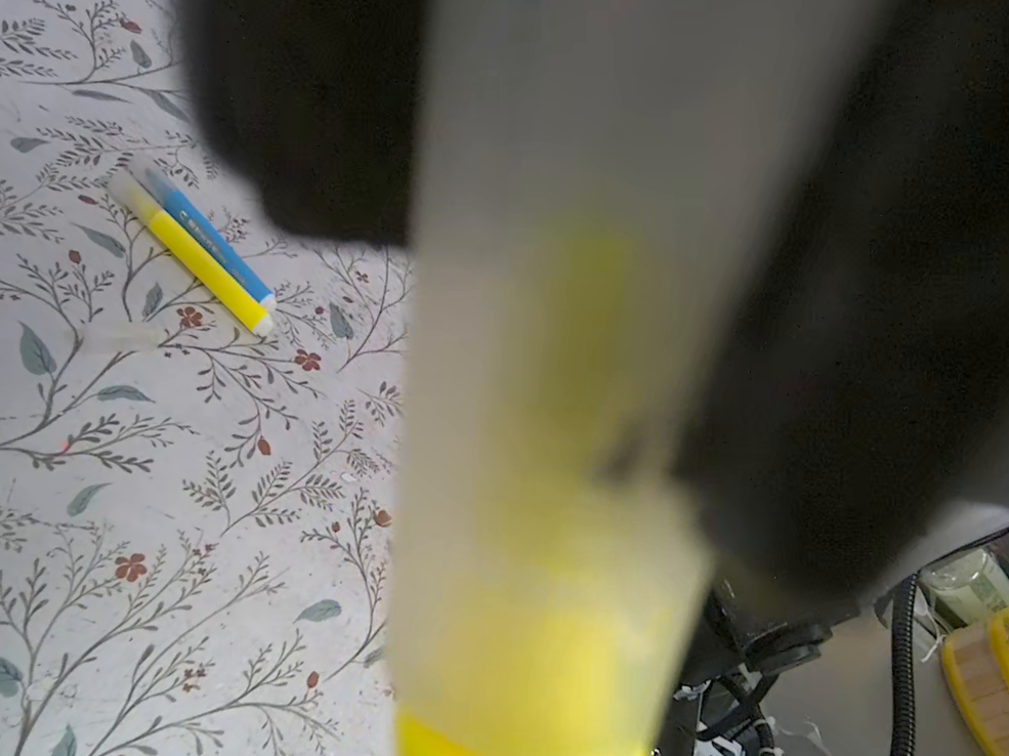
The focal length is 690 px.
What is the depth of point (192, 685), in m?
0.298
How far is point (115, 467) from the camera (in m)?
0.329
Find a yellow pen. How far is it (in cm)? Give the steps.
Position in the image: (127, 194)
Endpoints: (111, 176), (270, 331)
Apparent span = sqrt((270 - 111)^2 + (331 - 176)^2) = 222 px
Physical span: about 13.1 cm
Distance = focal length * physical span / apparent span = 690 * 13.1 / 222 = 40.7 cm
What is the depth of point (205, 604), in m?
0.319
